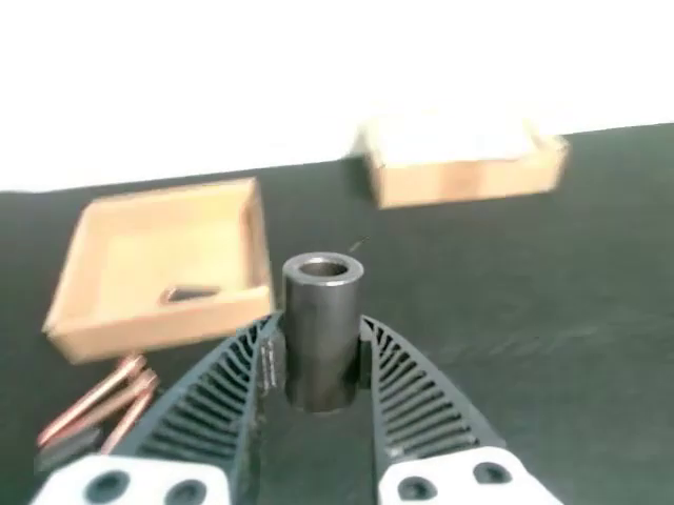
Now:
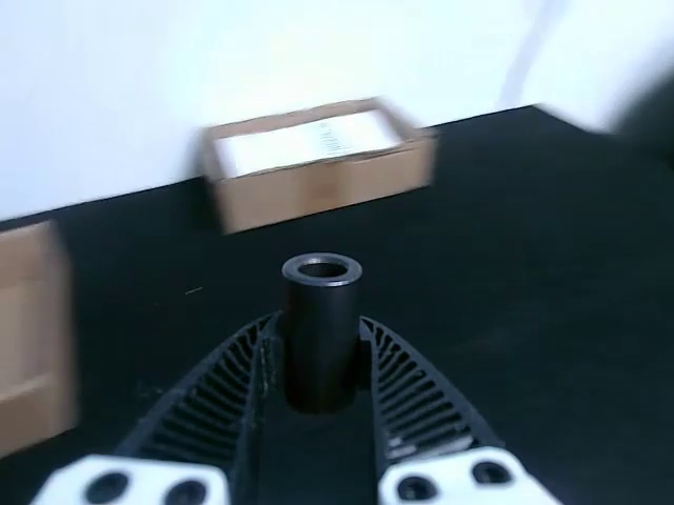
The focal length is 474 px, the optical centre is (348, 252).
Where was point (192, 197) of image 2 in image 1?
[354, 175]
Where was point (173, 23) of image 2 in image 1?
[364, 38]
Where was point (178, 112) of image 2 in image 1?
[354, 106]
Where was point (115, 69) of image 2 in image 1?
[316, 71]
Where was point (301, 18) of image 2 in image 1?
[467, 36]
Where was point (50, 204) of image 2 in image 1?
[251, 167]
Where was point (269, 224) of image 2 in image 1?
[412, 205]
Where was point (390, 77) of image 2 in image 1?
[536, 88]
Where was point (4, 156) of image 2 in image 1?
[228, 128]
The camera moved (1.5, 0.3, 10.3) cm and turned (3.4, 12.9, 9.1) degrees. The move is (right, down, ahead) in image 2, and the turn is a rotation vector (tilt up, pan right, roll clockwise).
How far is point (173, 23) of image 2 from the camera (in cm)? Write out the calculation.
Match in image 1: (364, 38)
Lens distortion: small
Corrected for the turn = (364, 38) rotated by (-3.4, -12.9, -9.1) degrees = (225, 75)
Disparity in x = 225 - 173 = 52 px
Pixels from centre = 225 - 348 = -123 px
Depth = (focal length * move right - pixels from centre * move ahead) / disparity = (474 * 1.5 - (-123) * 10.3) / 52 = (711 - (-1266.9)) / 52 = 1977.9 / 52 = 38.0 cm
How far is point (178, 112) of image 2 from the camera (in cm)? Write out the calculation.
Match in image 1: (354, 106)
Lens distortion: small
Corrected for the turn = (354, 106) rotated by (-3.4, -12.9, -9.1) degrees = (225, 142)
Disparity in x = 225 - 178 = 47 px
Pixels from centre = 225 - 348 = -123 px
Depth = (focal length * move right - pixels from centre * move ahead) / disparity = (474 * 1.5 - (-123) * 10.3) / 47 = (711 - (-1266.9)) / 47 = 1977.9 / 47 = 42.1 cm
